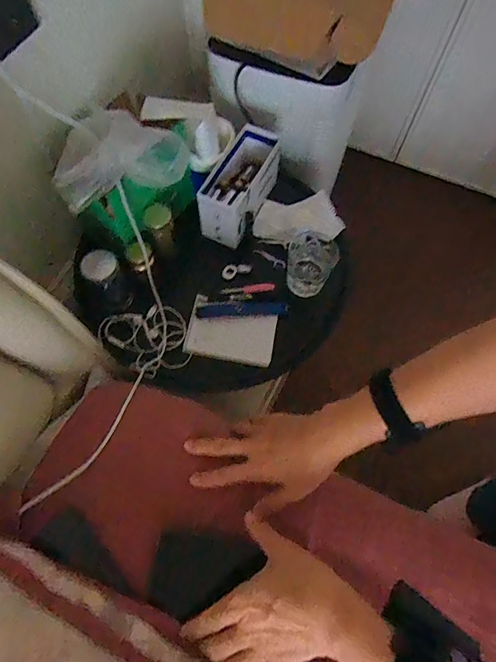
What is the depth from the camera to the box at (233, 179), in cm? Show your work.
Edges: (269, 131), (205, 237)
Real span parallel to the image plane ≈ 23.5 cm
Span in the image = √((269 - 205)² + (237 - 131)²) = 124 px
Focal length ≈ 410 px
Depth = focal length · real span / span in the image = 410 · 23.5 / 124 = 77.7 cm
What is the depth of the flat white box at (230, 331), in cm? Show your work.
Edges: (188, 322), (273, 345)
Real span parallel to the image plane ≈ 15.1 cm
Span in the image = √((273 - 188)² + (345 - 322)²) = 88 px
Depth = focal length · real span / span in the image = 410 · 15.1 / 88 = 70.4 cm
